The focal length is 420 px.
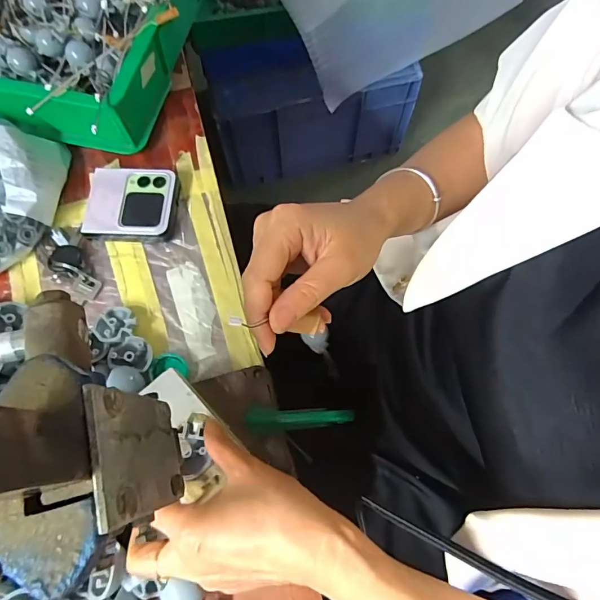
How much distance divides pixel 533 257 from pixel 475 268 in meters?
0.041

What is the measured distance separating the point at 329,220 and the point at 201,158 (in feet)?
0.914

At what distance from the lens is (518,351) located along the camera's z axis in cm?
26.0

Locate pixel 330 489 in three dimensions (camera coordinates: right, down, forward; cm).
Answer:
(3.4, 21.3, 47.2)

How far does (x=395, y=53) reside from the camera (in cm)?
102.3

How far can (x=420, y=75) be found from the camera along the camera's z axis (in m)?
1.089

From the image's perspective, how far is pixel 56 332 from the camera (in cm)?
20.1

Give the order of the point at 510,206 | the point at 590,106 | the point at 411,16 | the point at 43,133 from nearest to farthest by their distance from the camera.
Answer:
the point at 590,106 → the point at 510,206 → the point at 43,133 → the point at 411,16

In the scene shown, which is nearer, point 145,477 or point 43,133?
point 145,477

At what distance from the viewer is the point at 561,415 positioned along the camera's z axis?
23.6cm

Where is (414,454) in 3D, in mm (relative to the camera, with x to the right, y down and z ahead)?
(121, 163, 445)

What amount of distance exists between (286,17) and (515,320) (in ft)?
3.214

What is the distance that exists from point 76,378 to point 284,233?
5.10 inches

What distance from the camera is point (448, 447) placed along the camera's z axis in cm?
41.8

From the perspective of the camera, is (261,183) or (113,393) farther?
(261,183)

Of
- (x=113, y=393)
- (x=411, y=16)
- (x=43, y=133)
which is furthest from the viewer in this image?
(x=411, y=16)

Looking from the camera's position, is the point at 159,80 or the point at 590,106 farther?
the point at 159,80

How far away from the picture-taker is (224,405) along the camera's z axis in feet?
1.156

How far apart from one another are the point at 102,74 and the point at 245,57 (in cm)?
73.4

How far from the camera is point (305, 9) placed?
3.062 ft

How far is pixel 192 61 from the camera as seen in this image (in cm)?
132.9

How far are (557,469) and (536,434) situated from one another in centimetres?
2.1

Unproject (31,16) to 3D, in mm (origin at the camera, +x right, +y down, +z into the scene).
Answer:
(-278, -294, 436)
